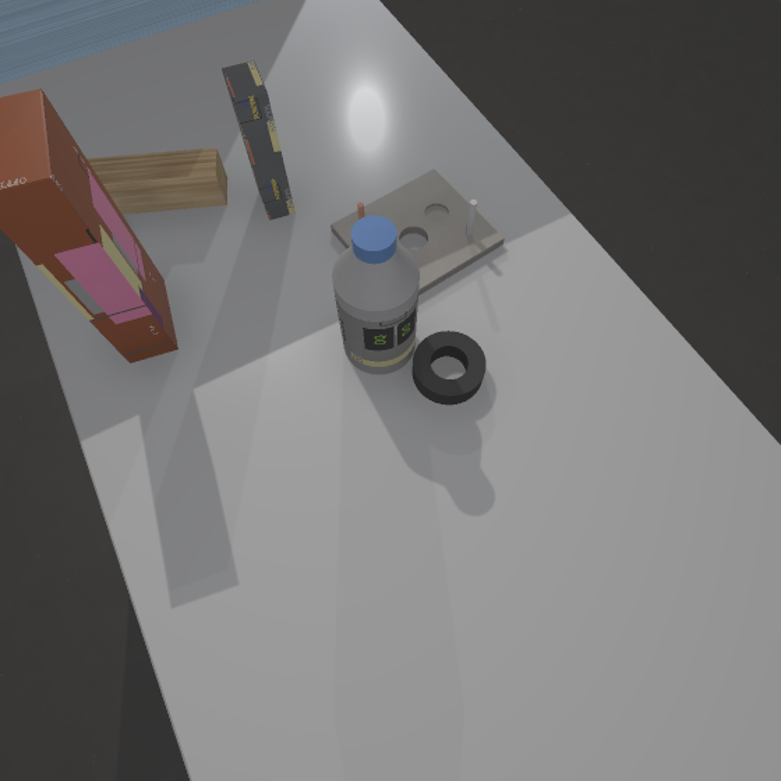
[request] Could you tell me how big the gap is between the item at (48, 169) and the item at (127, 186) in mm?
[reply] 87 mm
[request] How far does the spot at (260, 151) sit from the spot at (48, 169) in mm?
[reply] 201 mm
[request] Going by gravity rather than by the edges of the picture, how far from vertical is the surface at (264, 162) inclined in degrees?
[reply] 0°
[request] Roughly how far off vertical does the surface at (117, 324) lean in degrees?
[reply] 0°
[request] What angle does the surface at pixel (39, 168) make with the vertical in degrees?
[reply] 90°
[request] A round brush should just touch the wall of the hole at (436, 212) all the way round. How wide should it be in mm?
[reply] 25 mm
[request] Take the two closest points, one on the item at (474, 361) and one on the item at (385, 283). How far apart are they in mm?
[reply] 4 mm
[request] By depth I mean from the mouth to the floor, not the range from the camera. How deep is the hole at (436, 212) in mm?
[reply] 4 mm
